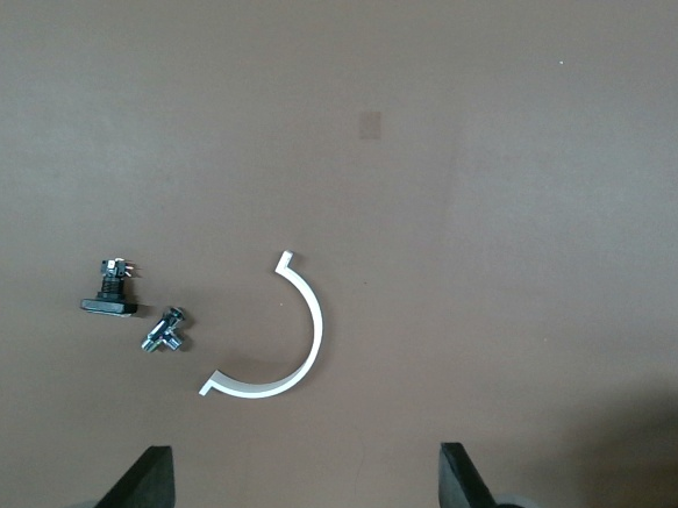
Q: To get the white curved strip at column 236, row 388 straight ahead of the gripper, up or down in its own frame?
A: Down
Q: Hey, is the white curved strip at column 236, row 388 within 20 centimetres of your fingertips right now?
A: No
